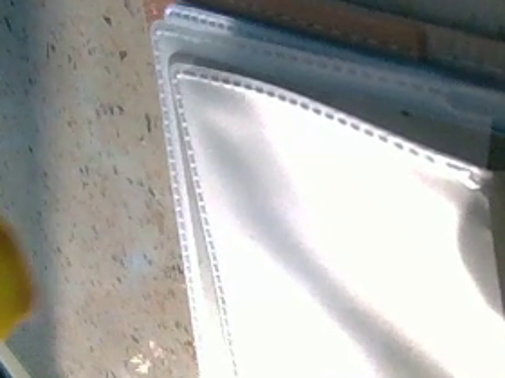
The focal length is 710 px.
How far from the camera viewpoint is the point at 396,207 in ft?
0.258

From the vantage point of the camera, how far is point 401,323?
0.283ft

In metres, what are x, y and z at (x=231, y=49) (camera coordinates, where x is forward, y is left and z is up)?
(0.097, 0.003, 0.019)

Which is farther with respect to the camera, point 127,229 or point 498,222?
point 127,229

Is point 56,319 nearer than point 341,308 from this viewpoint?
No

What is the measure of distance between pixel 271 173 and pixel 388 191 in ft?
0.074

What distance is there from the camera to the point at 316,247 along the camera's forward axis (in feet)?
0.312

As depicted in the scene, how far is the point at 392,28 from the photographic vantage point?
8.2 cm

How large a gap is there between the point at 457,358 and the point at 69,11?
0.120 metres

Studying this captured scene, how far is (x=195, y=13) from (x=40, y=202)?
14.3cm

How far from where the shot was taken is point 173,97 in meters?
0.117

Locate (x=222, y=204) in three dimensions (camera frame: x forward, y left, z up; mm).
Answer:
(111, 4, -2)

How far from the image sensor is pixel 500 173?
0.065 metres

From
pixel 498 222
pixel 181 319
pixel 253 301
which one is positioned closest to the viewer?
pixel 498 222

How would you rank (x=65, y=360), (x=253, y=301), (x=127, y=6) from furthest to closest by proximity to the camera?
1. (x=65, y=360)
2. (x=127, y=6)
3. (x=253, y=301)

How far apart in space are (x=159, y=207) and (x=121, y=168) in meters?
0.016

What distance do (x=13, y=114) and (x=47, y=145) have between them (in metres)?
0.023

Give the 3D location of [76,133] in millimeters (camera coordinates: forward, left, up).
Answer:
(187, 44, 14)

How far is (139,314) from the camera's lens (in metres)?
0.196

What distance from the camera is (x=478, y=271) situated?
72 millimetres

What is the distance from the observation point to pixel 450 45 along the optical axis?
0.249 feet

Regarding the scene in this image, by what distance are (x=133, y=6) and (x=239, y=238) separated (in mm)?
52

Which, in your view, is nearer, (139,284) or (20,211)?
(139,284)
